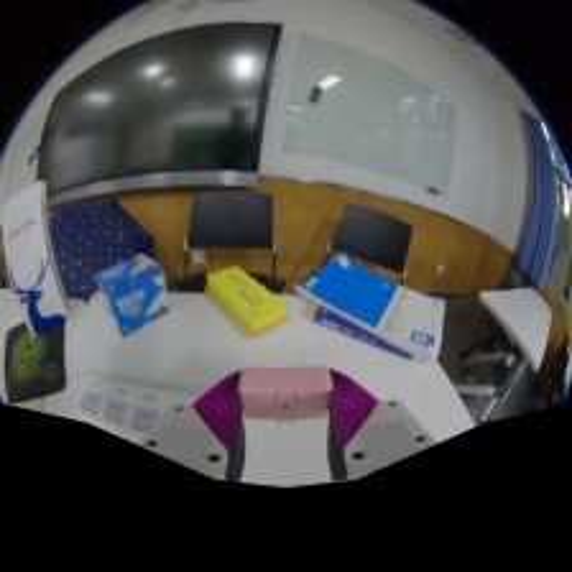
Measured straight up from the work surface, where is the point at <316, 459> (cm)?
0.0 cm
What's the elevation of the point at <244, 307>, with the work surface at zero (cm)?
4.2 cm
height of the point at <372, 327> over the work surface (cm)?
2.6 cm
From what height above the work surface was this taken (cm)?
26.7 cm
